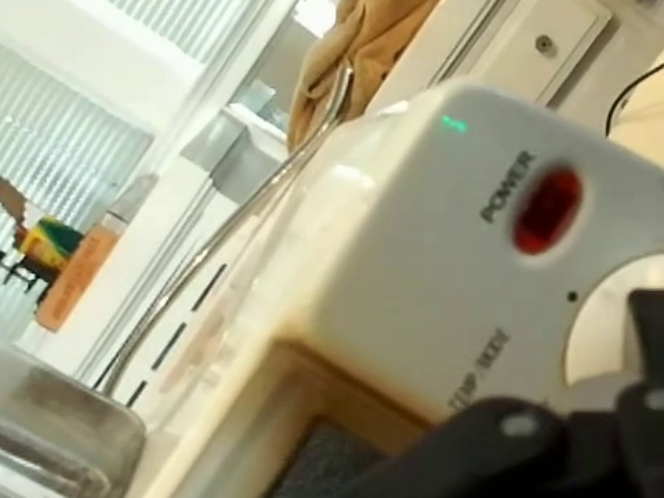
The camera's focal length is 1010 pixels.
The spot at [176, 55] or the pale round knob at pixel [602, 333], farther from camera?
spot at [176, 55]
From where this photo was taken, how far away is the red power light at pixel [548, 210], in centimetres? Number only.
17.0
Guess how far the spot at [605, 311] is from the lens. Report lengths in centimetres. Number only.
16.6
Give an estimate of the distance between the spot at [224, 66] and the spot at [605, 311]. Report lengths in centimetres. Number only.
190.4
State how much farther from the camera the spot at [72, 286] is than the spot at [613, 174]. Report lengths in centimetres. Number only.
171.4
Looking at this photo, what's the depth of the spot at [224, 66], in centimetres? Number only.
202.0
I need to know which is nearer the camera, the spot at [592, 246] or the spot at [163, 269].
spot at [592, 246]
